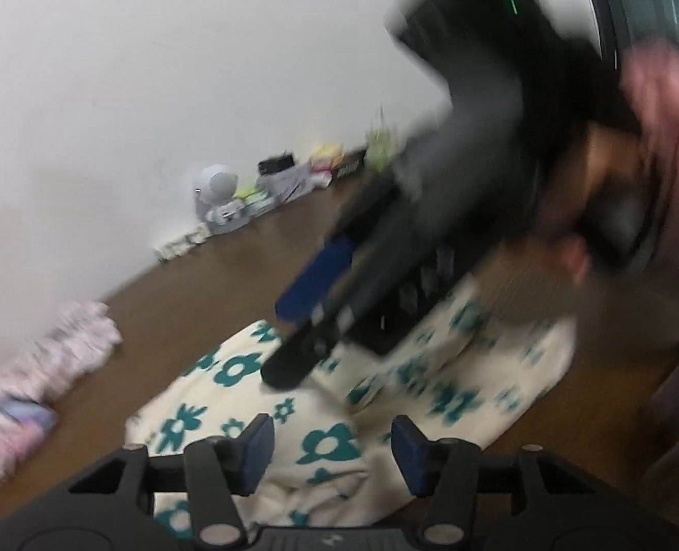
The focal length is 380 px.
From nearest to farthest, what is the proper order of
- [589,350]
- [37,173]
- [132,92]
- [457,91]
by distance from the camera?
[457,91] < [589,350] < [37,173] < [132,92]

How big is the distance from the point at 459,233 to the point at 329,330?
0.060m

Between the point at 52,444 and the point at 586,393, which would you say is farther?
the point at 52,444

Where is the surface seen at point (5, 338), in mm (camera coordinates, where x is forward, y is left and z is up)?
(466, 581, -81)

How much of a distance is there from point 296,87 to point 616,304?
32.93 inches

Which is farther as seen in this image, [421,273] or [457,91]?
[457,91]

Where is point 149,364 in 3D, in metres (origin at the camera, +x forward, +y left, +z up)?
(0.343, 0.192, -0.084)

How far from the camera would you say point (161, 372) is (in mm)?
324

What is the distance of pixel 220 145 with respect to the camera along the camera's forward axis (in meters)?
0.746

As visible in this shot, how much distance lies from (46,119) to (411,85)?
41.93 inches

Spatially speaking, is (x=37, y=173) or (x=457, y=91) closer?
(x=457, y=91)

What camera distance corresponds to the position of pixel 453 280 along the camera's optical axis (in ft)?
0.366

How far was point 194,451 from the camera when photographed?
0.299 feet

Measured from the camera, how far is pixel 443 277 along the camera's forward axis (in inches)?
4.42

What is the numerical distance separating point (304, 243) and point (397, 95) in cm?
82.2

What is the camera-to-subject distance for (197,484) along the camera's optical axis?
0.240 ft

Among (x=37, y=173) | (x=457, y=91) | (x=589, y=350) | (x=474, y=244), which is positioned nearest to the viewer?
(x=474, y=244)

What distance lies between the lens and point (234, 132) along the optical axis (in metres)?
0.763

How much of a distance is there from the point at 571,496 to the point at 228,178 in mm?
723

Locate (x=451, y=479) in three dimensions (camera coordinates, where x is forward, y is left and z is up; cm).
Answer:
(7.7, -2.7, -4.7)

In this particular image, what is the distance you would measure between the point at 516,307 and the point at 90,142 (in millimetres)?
701

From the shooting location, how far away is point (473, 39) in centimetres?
11.4

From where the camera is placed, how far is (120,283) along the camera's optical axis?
2.068ft
